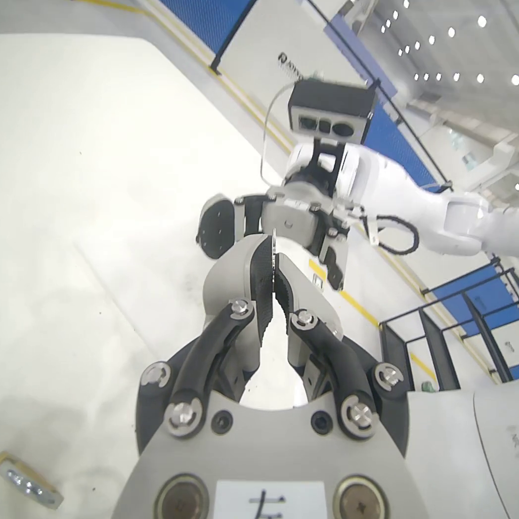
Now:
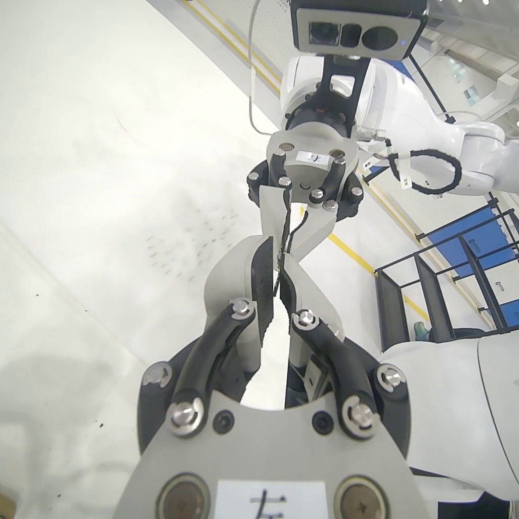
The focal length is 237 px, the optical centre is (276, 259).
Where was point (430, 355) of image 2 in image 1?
[430, 404]
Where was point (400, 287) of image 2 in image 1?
[405, 343]
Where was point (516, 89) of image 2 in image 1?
[512, 155]
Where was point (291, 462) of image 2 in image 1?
on the gripper
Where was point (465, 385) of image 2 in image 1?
[462, 434]
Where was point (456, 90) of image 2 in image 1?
[455, 156]
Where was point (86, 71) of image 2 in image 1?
[146, 141]
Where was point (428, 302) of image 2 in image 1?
[435, 359]
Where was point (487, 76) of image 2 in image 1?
[484, 144]
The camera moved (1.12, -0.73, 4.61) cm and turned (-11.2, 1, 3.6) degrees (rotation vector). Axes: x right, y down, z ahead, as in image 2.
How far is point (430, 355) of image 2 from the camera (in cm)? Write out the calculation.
Match in image 1: (430, 404)
Lens distortion: too large to triangulate
Estimated depth ~ 35.7 cm
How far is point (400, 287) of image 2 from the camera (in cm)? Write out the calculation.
Match in image 1: (405, 343)
Lens distortion: small
Without the rotation = (405, 343) rotated by (11.2, -1, -3.6) degrees = (397, 286)
Parallax in x = 397 - 400 = -3 px, too small to triangulate
Estimated depth ~ 251.1 cm
